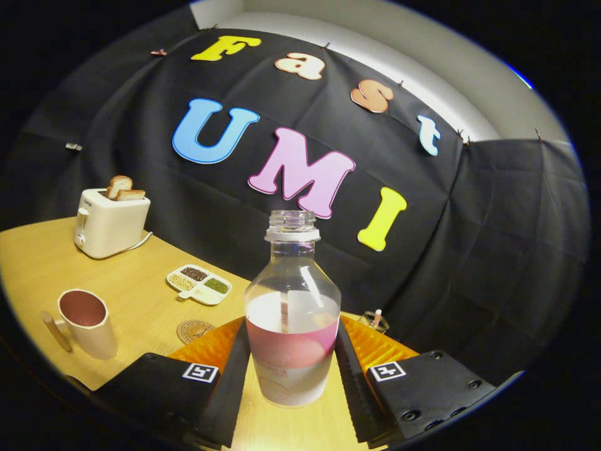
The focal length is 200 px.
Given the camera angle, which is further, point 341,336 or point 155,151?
point 155,151

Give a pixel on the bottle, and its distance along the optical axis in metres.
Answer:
[292, 312], 0.096 metres

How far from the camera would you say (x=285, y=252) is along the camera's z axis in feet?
0.350

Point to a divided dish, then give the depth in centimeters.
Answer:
(200,284), 43.5 centimeters

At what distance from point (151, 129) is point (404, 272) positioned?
1347mm

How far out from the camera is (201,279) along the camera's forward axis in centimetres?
46.0

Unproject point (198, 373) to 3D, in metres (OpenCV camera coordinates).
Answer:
(-0.042, 0.071, 0.055)

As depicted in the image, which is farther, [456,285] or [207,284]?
[456,285]

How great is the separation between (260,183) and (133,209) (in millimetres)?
436

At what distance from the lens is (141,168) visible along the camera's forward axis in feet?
1.989

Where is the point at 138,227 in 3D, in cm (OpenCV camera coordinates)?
(-45.8, 0.1, 44.7)

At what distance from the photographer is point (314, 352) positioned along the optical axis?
0.097 meters

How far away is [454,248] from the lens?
76.8 cm

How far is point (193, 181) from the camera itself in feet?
2.161

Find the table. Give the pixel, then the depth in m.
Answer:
(140, 294), 0.306 m

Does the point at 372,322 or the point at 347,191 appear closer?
the point at 372,322

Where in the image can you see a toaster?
(110,222)

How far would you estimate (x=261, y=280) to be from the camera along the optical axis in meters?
0.109

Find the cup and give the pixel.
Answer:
[86,322]

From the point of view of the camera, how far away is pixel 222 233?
702 millimetres

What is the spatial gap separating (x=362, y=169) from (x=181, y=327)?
0.817m

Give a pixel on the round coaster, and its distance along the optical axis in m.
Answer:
(195, 330), 0.270 m

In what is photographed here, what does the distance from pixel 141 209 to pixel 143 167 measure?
1.100ft
